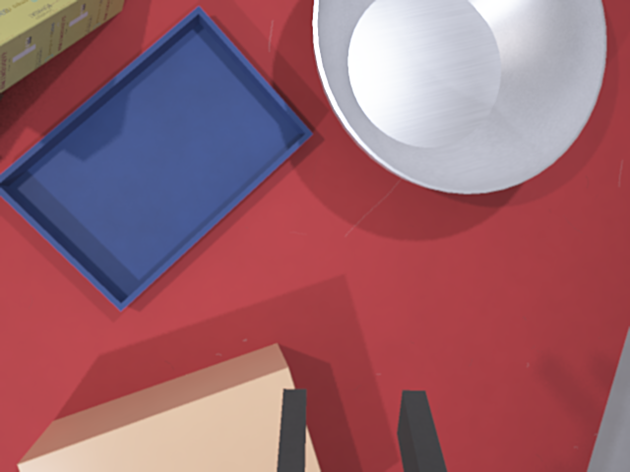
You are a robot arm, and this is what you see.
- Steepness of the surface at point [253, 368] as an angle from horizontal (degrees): 90
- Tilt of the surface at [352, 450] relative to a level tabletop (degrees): 0
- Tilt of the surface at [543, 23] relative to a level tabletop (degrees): 56
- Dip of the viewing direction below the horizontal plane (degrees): 79
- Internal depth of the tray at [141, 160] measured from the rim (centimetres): 2
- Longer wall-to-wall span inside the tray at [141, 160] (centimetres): 19
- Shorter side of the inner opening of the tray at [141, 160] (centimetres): 12
